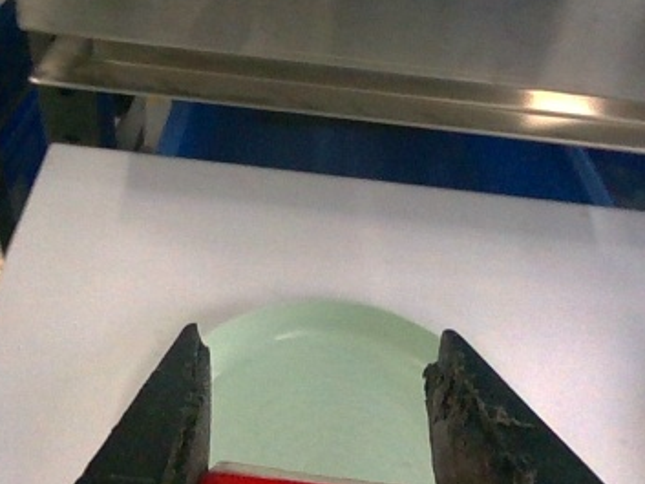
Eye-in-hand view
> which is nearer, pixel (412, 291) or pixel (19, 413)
Pixel (19, 413)
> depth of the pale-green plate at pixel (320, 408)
15.1in
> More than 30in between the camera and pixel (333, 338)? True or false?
False
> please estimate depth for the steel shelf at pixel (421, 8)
13.9in
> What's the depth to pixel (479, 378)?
3.5in
